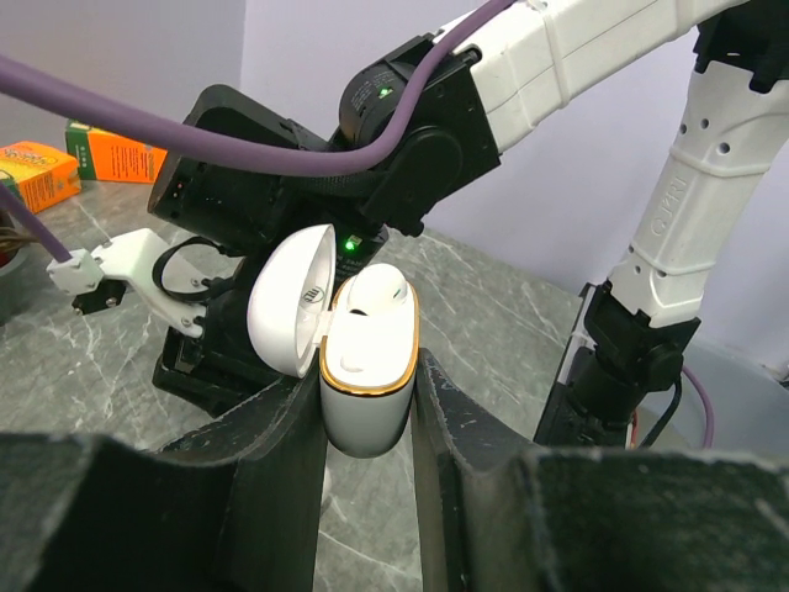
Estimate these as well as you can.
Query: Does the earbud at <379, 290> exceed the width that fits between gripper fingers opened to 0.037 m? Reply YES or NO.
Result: NO
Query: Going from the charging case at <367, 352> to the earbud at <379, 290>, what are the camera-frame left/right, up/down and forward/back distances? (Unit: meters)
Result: 0.002 m to the right; 0.015 m up; 0.015 m forward
